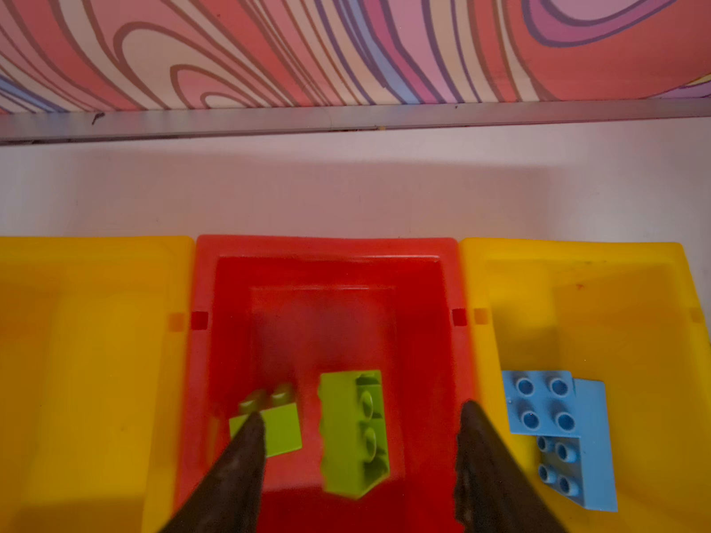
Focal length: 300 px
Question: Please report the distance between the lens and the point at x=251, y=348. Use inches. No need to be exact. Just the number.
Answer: 7

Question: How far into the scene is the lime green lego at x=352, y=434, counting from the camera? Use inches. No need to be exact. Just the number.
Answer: 6

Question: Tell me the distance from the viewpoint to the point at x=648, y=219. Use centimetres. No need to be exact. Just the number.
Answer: 27

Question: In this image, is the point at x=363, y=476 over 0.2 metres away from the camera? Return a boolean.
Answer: False

